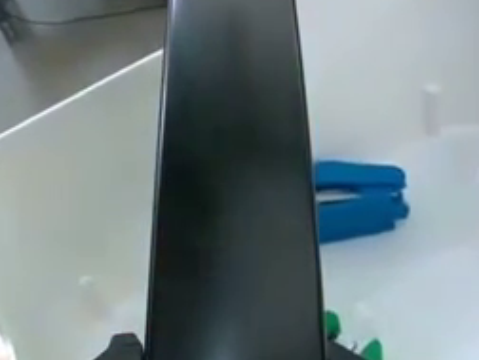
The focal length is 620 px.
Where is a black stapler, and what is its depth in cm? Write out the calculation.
Location: (232, 237)
Endpoints: (151, 266), (320, 266)
Size in the image = 320 - 151 = 169 px
Physical size ~ 2.8 cm
Distance from the camera = focal length * physical size / size in the image = 620 * 2.8 / 169 = 10.3 cm
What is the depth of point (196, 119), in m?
0.120
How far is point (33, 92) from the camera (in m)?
2.275
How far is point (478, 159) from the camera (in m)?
0.236
